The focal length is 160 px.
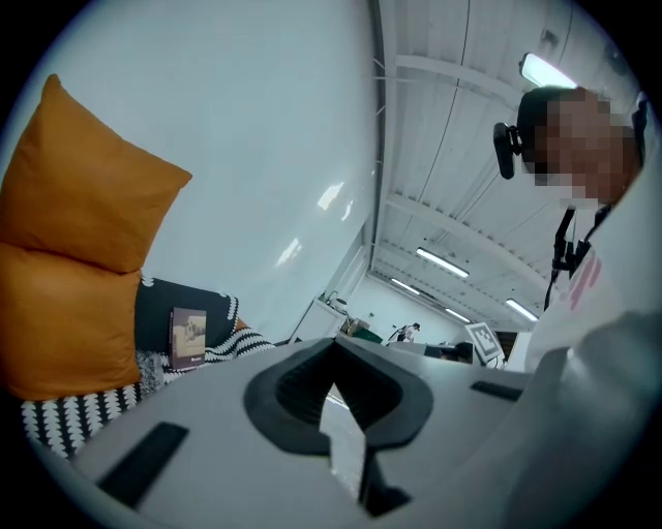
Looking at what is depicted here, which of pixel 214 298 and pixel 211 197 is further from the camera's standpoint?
pixel 214 298

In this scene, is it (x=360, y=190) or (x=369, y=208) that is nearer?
(x=360, y=190)

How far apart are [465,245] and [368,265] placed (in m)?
2.906

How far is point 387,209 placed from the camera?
2.487m

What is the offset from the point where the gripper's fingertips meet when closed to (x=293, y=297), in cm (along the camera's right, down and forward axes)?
(-34.6, 25.8, 126.8)

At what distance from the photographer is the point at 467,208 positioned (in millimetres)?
1510

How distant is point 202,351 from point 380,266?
15.348ft

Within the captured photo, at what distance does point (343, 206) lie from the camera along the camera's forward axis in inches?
55.41

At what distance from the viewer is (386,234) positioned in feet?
10.612

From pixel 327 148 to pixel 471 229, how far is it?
2.169 m

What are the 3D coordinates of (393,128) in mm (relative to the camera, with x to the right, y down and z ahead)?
(577, -1233, 1110)

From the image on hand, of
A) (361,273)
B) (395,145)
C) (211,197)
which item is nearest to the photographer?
(211,197)

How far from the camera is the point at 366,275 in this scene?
16.415 feet

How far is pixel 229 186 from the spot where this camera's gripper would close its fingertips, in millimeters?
629

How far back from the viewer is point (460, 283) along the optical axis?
10.039 feet

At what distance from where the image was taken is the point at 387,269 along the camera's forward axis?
181.77 inches

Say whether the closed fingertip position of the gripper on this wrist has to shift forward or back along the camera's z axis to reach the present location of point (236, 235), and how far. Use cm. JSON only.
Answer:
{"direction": "forward", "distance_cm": 50.3}

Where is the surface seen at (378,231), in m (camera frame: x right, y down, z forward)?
(0.955, -0.623, 3.030)

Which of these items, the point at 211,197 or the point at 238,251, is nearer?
the point at 211,197

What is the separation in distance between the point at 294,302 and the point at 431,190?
2071mm

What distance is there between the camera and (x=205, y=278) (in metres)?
0.556

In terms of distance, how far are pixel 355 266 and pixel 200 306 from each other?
3.448 m

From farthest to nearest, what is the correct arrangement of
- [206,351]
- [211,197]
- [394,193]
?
1. [394,193]
2. [206,351]
3. [211,197]

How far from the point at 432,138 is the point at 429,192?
73.1 centimetres

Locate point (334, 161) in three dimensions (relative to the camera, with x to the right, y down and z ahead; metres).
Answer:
(0.028, -0.687, 0.949)

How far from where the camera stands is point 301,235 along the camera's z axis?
3.454ft

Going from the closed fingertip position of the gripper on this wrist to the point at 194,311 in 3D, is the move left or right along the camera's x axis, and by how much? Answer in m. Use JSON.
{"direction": "left", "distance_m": 0.519}
